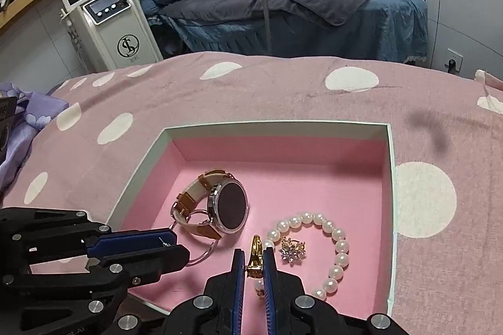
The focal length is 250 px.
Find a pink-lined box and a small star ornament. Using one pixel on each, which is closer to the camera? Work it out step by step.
Pink-lined box: at (336, 169), depth ≈ 19.2 cm
Small star ornament: at (291, 250), depth ≈ 16.0 cm
Depths: 16.0 < 19.2
Closer to the camera: small star ornament
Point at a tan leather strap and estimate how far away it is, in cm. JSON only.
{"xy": [203, 185], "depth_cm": 20.9}
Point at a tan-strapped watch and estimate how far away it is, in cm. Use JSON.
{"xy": [227, 203], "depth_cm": 17.2}
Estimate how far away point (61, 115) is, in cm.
39.4
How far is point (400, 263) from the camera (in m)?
0.136
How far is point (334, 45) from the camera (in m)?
0.605
